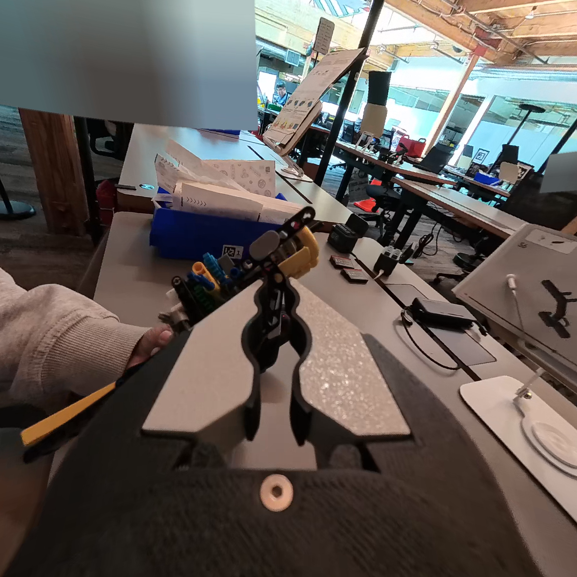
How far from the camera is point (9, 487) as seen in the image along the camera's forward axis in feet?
0.762

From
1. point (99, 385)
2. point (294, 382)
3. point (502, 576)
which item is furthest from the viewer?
point (99, 385)

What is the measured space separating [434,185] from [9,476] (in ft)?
9.543

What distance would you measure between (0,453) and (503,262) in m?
0.631

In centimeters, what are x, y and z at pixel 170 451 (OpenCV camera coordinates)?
(-2.6, 3.6, 5.7)

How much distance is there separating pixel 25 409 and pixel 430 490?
907 millimetres

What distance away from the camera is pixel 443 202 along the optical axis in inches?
74.42

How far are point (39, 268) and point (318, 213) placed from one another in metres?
1.459

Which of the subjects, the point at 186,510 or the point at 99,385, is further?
the point at 99,385

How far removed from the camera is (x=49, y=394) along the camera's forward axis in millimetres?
249

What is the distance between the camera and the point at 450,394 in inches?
16.90

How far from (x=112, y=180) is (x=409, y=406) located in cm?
254.5

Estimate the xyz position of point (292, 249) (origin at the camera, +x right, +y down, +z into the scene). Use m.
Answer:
(0.002, -0.022, 0.159)

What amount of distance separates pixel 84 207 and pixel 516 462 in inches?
84.35

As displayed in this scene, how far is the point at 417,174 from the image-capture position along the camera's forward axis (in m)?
2.370

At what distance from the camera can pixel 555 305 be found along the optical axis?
32.8 cm

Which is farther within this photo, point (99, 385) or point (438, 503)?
point (99, 385)

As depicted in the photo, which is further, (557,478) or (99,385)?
(557,478)

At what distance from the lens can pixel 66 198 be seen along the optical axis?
1.565 metres

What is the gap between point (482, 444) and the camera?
1.206 ft

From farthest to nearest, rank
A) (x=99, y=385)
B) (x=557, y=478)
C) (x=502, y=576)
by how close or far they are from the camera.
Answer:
(x=557, y=478) > (x=99, y=385) > (x=502, y=576)

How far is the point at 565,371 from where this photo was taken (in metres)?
0.309

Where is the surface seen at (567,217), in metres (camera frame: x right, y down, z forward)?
(2.010, -0.507, 2.102)
